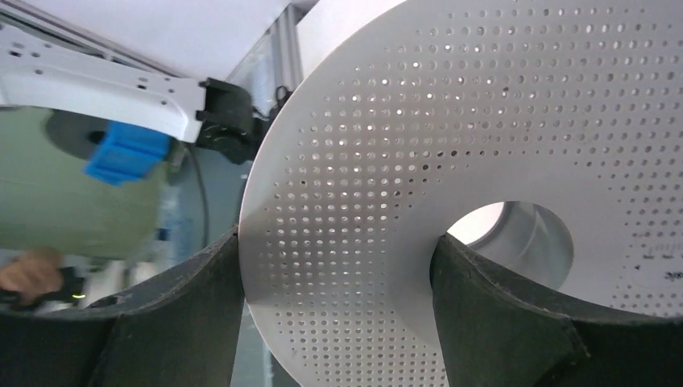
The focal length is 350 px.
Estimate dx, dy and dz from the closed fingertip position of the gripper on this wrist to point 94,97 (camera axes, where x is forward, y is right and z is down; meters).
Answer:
(0.209, -0.259, -0.117)

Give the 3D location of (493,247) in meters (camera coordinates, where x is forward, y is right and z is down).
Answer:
(0.153, 0.066, 0.024)

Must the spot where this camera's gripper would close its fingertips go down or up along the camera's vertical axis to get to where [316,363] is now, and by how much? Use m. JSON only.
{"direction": "down", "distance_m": 0.051}

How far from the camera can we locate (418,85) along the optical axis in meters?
0.11

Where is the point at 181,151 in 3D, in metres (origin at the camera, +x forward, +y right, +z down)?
(0.860, -0.404, -0.106)

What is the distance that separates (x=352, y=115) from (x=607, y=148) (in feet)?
0.28

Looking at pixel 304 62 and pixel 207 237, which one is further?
pixel 207 237

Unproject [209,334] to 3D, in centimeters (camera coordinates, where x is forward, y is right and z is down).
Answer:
(9.6, -3.7, 3.9)

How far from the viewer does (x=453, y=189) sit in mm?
117

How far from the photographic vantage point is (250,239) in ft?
0.40

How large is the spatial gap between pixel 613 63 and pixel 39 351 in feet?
0.49

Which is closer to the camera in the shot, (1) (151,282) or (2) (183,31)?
(1) (151,282)

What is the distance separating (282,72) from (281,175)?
1.784 feet

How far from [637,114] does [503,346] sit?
88 millimetres

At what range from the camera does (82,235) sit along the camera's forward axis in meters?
1.66

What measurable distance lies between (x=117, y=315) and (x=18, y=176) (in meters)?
1.62

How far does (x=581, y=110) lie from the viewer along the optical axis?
10.8 cm

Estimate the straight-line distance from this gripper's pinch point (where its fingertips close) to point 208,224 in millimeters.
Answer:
586

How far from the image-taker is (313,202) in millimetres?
118

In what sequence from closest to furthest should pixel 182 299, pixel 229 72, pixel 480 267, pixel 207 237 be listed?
pixel 182 299
pixel 480 267
pixel 207 237
pixel 229 72

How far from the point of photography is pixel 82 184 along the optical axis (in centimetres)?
136.9

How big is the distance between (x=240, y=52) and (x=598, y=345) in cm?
79.8

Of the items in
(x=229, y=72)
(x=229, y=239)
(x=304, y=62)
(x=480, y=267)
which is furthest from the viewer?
(x=229, y=72)

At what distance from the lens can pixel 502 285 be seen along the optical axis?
3.43 inches

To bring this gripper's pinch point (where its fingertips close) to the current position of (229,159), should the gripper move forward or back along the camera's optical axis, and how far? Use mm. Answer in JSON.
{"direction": "forward", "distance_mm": 322}

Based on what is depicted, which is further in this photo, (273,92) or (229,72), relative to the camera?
(229,72)

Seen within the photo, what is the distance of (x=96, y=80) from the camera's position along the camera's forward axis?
354 mm
